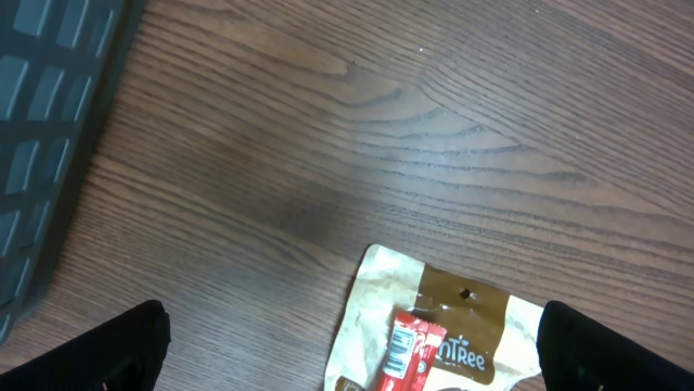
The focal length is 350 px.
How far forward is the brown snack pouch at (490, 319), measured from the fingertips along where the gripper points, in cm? The fingertips would draw even with the brown snack pouch at (490, 319) after a forward move of 12cm.
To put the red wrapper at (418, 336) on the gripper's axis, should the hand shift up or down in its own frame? To aim directly at the red wrapper at (418, 336), the end effector must shift, in its own frame, down.
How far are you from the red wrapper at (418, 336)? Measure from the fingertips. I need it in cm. The gap from the gripper tips to the red wrapper at (418, 336) is around 15cm.
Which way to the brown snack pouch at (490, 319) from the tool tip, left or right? To grasp the brown snack pouch at (490, 319), the jaws have to slide right.
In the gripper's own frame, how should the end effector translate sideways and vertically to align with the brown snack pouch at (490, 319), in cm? The alignment correction needed for the brown snack pouch at (490, 319) in the gripper's own frame is 10cm right and 12cm down.
